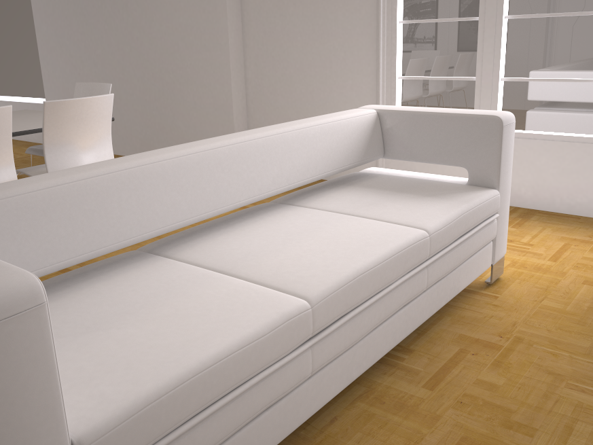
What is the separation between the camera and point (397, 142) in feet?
10.2

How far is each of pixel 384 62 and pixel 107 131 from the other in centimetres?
216

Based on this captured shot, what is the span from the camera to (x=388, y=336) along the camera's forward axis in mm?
2166

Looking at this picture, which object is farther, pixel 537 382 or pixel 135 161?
pixel 537 382

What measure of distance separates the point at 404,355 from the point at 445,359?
16cm

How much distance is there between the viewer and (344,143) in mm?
2868

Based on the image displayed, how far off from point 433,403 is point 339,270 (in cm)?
61

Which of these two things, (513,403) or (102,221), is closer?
(102,221)

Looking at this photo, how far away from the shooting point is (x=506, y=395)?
213cm

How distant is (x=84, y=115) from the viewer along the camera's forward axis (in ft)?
11.8

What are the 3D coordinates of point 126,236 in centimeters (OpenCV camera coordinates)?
(-54, 5, 192)

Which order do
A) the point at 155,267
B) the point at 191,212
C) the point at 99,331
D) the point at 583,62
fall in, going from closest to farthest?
the point at 99,331
the point at 155,267
the point at 191,212
the point at 583,62

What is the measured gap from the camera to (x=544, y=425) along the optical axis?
6.44 ft

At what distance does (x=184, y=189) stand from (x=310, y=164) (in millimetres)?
731

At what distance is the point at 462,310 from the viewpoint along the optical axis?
9.11ft

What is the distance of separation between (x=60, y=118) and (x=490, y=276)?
256 centimetres

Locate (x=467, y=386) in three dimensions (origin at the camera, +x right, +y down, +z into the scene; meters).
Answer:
(0.62, 0.59, 2.19)

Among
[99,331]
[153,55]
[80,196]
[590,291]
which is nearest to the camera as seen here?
[99,331]

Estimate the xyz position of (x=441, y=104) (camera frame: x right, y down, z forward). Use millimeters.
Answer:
(1090, -887, 4520)

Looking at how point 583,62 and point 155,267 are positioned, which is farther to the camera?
point 583,62

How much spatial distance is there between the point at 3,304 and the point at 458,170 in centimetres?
395

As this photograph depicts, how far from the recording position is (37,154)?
452 centimetres

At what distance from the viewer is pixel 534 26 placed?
3.99 meters
